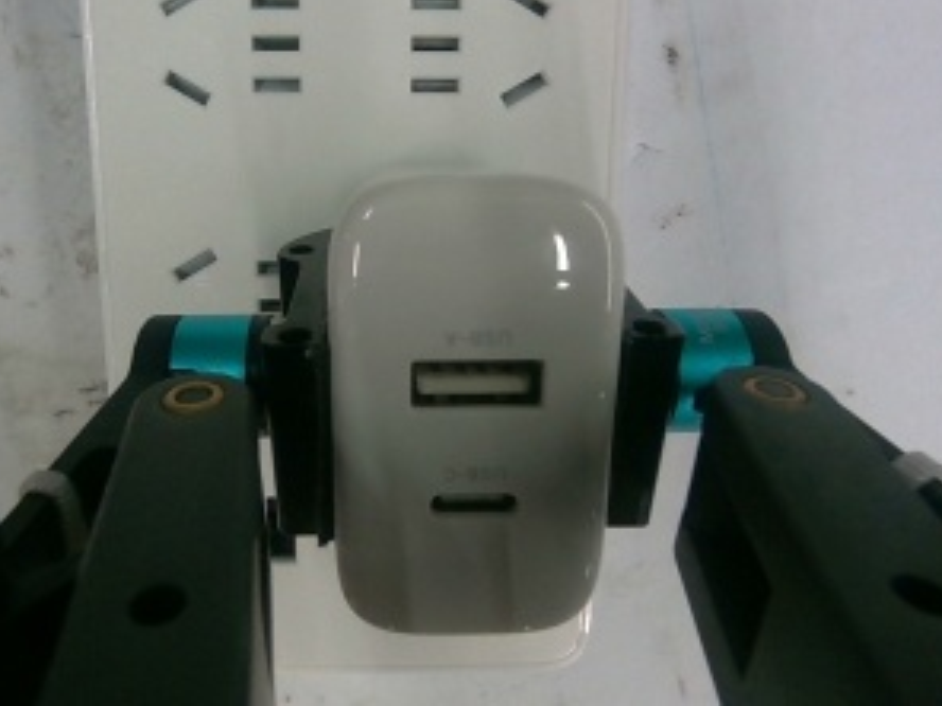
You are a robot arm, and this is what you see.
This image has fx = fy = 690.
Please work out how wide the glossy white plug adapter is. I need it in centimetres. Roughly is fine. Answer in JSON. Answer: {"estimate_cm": 3}
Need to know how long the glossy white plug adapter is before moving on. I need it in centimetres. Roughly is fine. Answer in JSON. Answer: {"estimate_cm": 6}
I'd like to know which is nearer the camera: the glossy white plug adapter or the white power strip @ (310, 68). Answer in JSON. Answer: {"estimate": "glossy white plug adapter"}
